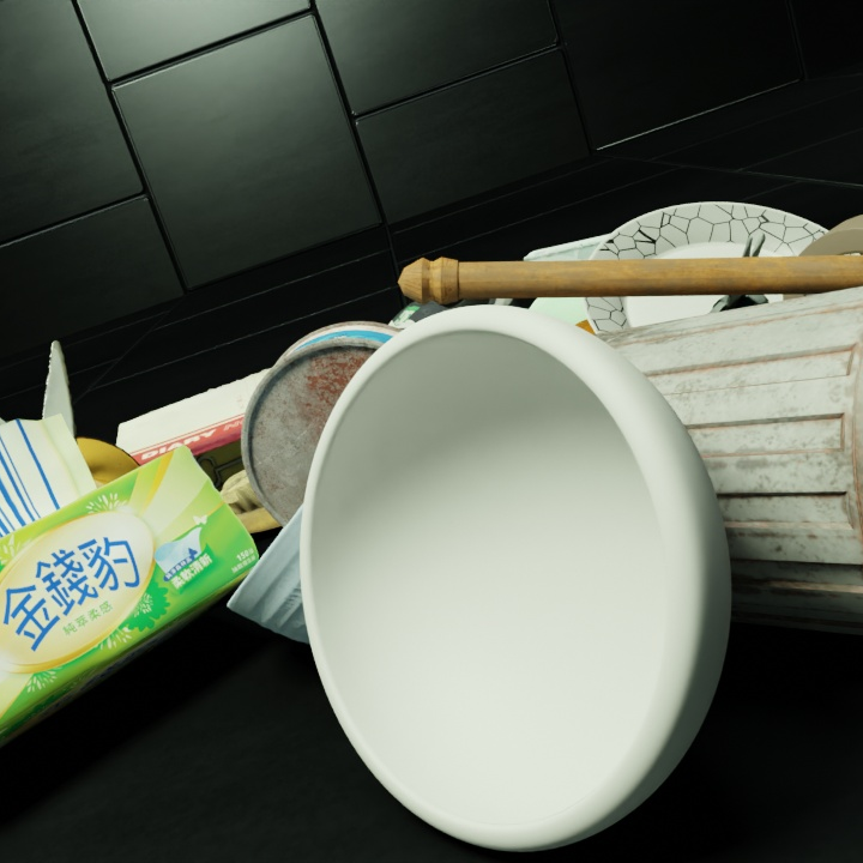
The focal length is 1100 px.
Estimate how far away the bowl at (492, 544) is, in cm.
38.0
